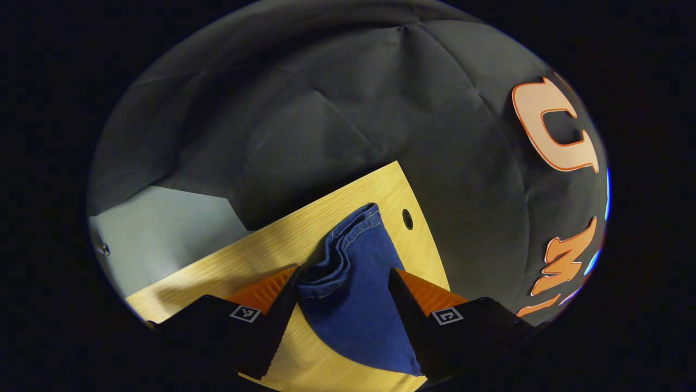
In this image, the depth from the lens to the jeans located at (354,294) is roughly 16.4 centimeters.
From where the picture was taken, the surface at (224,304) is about 6.3 centimeters away.
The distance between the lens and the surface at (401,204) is 40.9 centimeters.
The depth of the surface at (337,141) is 50.4 centimeters.
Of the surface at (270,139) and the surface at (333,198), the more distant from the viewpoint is the surface at (270,139).
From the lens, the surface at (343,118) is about 45.1 centimeters away.
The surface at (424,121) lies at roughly 40.8 centimeters from the camera.
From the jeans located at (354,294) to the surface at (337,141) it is 46.6 centimeters.
